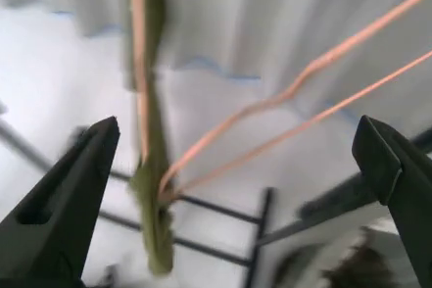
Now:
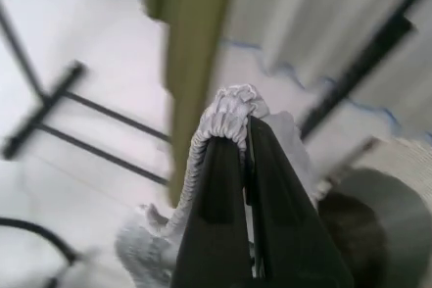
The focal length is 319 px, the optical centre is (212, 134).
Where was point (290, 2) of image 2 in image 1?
[288, 47]
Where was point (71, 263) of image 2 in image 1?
out of view
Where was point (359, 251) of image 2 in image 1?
out of view
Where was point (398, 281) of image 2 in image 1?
out of view
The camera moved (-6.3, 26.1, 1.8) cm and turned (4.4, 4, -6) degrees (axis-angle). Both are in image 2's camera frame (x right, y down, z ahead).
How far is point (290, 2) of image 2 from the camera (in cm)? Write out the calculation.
Match in image 1: (288, 47)
Lens distortion: small
With the camera's turn undone = (288, 47) rotated by (-4.4, -4, 6) degrees = (271, 81)
Parallax in y = 81 - 2 = 79 px
Pixels from centre = 81 - 134 = -53 px
Depth = (focal length * move down - pixels from centre * move ahead) / parallax = (319 * 26.1 - (-53) * 1.8) / 79 = (8325.9 - (-95.4)) / 79 = 8421.3 / 79 = 106.6 cm
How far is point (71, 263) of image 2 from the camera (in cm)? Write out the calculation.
Match in image 1: out of view, so can't triangulate
Depth ~ 85.9 cm
